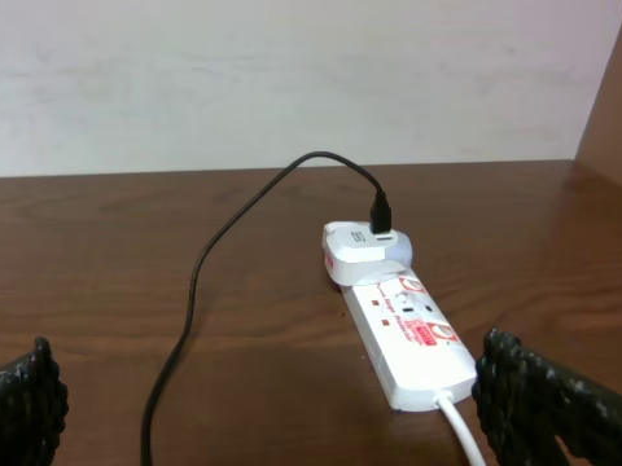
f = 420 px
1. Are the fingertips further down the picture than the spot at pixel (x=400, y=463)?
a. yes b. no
b. no
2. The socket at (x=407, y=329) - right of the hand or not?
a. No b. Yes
b. Yes
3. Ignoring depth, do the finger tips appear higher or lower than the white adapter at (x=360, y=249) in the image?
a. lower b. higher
a. lower
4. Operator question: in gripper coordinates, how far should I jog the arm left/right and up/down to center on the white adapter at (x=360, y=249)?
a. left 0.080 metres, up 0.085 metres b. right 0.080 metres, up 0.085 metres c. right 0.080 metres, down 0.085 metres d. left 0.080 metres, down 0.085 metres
c. right 0.080 metres, down 0.085 metres
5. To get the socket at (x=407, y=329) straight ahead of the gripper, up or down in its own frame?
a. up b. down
b. down
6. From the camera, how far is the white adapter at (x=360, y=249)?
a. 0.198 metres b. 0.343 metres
b. 0.343 metres
